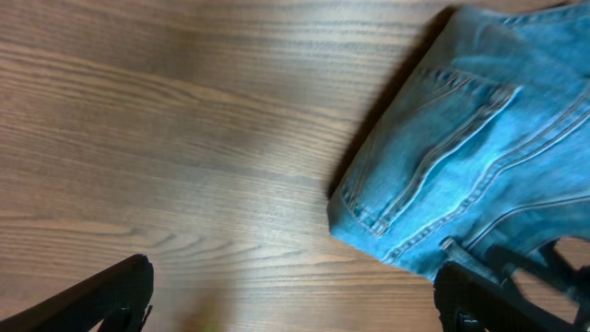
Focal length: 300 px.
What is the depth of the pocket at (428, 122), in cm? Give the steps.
Physical size ≈ 14.1 cm
Edges: (349, 206), (473, 75)
Apparent size = √((473 - 349)² + (206 - 75)²) = 180 px
Distance from the camera = focal length × physical size / apparent size = 300 × 14.1 / 180 = 23.5 cm
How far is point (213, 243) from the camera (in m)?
0.33
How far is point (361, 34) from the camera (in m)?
0.26
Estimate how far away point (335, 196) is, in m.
0.29
